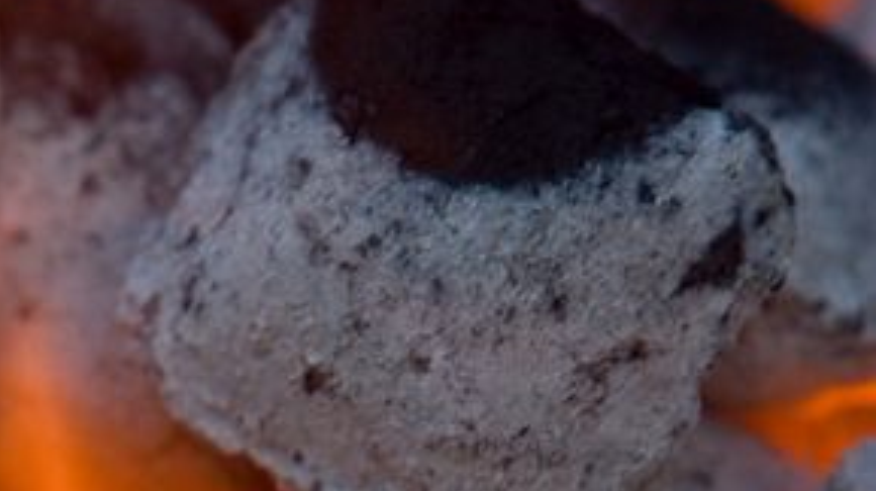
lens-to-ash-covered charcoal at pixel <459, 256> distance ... 24.2 centimetres
